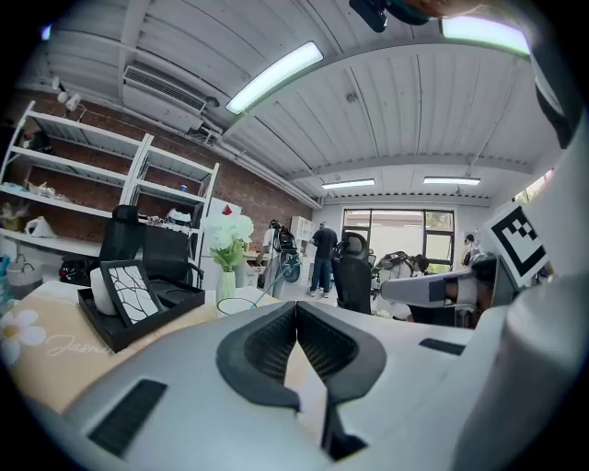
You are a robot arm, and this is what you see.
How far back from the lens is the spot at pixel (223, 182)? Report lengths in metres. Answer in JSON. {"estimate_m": 2.32}
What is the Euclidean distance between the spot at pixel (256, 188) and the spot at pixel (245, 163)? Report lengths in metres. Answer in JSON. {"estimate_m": 0.62}
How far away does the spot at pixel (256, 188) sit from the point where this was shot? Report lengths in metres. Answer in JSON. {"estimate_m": 2.93}
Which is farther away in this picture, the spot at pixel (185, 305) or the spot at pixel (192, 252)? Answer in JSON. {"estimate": "spot at pixel (192, 252)"}
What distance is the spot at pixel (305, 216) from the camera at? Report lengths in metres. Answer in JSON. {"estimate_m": 4.56}
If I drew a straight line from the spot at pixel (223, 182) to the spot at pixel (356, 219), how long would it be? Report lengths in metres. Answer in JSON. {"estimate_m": 3.81}
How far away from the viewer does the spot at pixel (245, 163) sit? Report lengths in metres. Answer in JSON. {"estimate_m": 2.43}
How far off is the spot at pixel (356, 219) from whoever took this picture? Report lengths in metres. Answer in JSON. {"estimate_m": 4.17}
